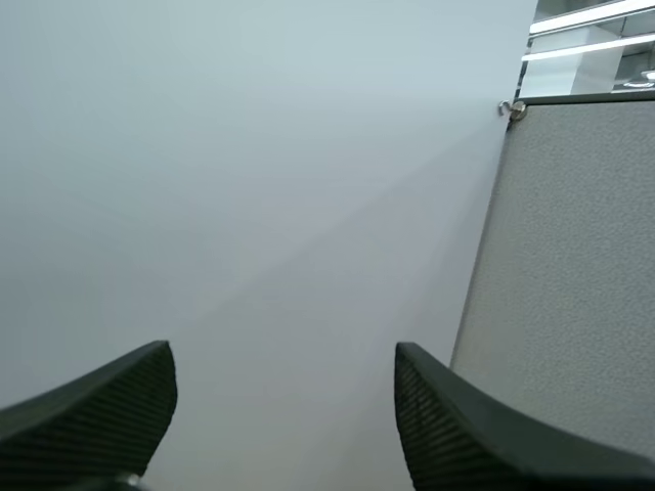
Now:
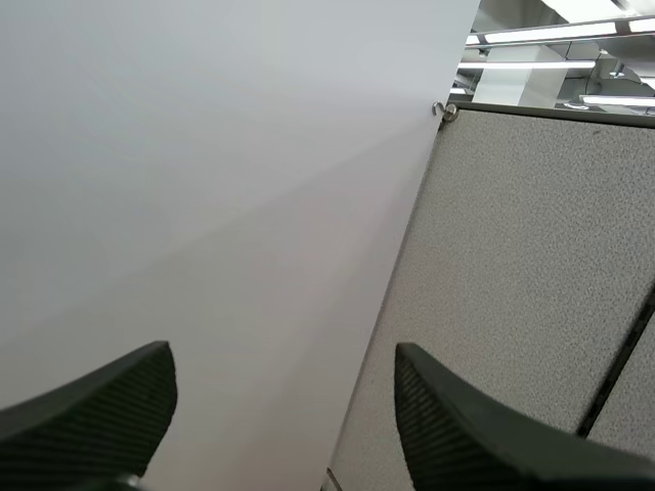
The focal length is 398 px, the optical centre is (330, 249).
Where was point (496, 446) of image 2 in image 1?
on the gripper
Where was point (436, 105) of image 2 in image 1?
[502, 105]
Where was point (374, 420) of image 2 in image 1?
hidden
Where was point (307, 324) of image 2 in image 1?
[385, 348]
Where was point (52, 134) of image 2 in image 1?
[129, 183]
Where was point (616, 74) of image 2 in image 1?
out of view
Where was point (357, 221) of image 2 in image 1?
[428, 236]
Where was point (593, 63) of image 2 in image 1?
[653, 36]
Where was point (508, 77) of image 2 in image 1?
[556, 65]
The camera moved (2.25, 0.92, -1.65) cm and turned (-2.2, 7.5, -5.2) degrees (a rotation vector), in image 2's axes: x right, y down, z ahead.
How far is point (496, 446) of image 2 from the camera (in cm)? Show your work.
In image 1: it moves with the camera, so can't triangulate
Depth ≈ 6.0 cm
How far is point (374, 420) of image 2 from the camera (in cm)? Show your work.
In image 1: hidden, so can't triangulate
Depth ≈ 59.2 cm
